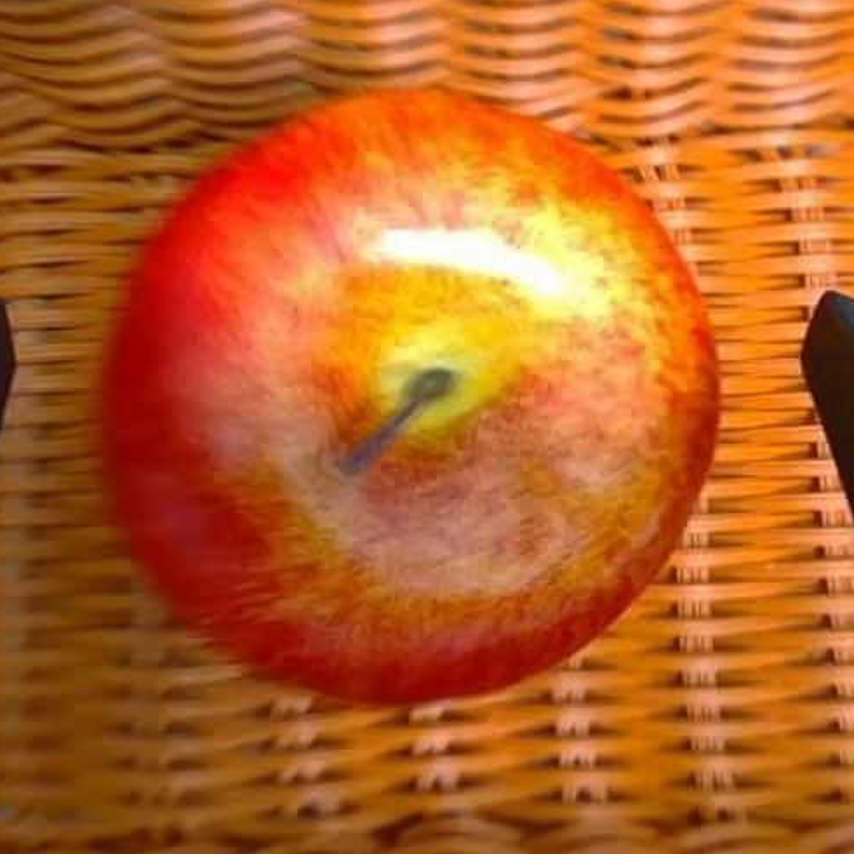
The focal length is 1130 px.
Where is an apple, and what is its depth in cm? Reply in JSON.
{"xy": [409, 406], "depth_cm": 12.6}
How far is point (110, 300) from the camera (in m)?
0.200
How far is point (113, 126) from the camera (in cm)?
19.7
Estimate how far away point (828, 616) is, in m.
0.191
